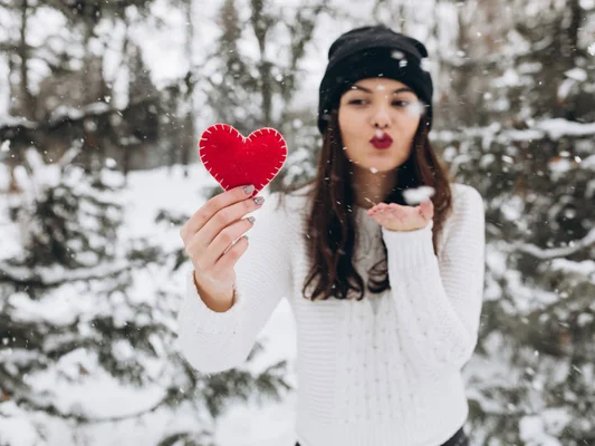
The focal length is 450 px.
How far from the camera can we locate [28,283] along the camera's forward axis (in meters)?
2.91

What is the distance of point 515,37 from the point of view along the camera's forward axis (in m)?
3.20

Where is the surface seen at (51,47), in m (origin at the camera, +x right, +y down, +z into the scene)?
(-1.53, -1.09, 2.82)

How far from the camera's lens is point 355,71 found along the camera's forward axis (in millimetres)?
1592

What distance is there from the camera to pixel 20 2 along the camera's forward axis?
2.74 m

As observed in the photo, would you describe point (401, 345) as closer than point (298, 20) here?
Yes

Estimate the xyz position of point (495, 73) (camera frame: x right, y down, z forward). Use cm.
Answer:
(142, -108, 325)

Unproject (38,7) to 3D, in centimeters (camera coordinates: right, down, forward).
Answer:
(-158, -131, 276)

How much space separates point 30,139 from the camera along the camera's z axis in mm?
2839

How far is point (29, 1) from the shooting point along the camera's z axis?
9.08 feet

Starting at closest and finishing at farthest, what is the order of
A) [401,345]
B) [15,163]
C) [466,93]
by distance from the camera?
[401,345]
[15,163]
[466,93]

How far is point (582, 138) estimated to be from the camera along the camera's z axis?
9.96ft

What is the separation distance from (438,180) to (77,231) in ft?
7.81

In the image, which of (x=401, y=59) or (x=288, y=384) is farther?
(x=288, y=384)

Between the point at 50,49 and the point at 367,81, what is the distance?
2.25 metres

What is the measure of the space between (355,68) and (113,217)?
2.09 m

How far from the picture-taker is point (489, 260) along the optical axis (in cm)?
340

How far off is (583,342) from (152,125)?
10.7ft

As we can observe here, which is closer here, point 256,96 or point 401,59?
point 401,59

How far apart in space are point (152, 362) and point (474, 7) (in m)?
3.84

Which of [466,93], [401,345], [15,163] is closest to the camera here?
[401,345]

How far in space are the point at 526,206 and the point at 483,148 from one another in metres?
0.52

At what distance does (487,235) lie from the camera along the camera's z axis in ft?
10.9
